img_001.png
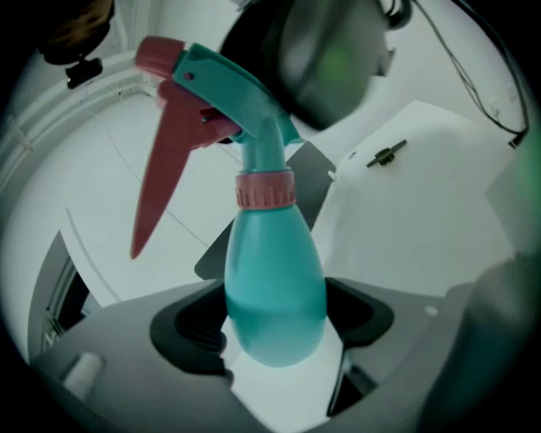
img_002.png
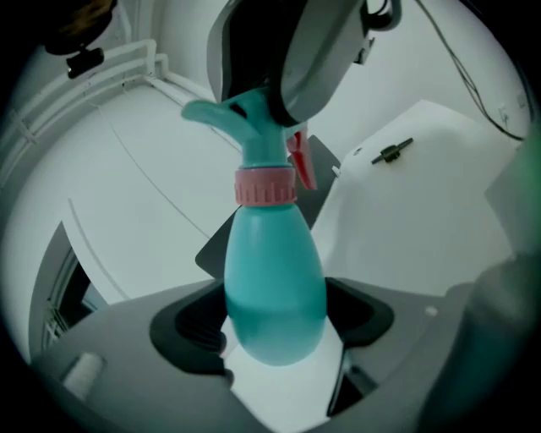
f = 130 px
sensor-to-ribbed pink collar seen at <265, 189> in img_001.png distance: 7.9 centimeters.
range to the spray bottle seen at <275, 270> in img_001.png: 7.7 centimeters.
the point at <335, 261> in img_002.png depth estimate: 26.8 centimeters.
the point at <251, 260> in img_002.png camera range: 8.0 centimeters.
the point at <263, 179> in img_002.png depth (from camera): 7.7 centimeters.
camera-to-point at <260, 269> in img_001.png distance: 7.8 centimeters.
